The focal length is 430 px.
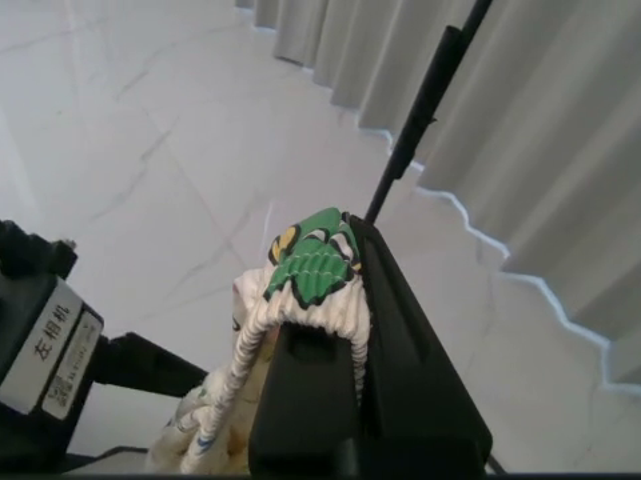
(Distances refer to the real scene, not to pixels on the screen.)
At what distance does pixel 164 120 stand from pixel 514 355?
1342 millimetres

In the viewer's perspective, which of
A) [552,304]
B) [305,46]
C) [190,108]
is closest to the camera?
[552,304]

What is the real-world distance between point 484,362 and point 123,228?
1.04m

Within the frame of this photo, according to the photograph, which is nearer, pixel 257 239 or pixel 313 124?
pixel 257 239

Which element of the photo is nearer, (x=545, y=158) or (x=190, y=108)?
(x=545, y=158)

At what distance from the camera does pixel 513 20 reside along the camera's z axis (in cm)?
115.9

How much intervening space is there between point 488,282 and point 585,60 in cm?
65.5

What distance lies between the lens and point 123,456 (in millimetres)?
613

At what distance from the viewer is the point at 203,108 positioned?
1580 millimetres

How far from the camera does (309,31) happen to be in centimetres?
181.8

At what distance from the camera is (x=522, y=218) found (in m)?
1.36

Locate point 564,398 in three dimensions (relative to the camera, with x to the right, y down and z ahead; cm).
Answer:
(64.5, 42.0, 114.6)

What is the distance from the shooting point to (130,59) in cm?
165.3

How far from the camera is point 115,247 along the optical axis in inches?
43.43

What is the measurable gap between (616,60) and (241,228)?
103.3cm

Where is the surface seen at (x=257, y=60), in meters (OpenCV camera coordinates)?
(-0.281, -0.792, 1.880)

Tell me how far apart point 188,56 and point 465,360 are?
157.0cm

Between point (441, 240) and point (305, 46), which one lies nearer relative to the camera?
point (441, 240)

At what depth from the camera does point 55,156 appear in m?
1.24

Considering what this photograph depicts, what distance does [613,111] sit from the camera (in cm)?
106.0

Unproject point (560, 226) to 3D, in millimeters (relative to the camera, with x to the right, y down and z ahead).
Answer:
(681, -40, 1237)

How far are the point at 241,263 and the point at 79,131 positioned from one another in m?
0.71

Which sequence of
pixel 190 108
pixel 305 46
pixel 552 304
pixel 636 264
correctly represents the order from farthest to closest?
pixel 305 46, pixel 190 108, pixel 552 304, pixel 636 264
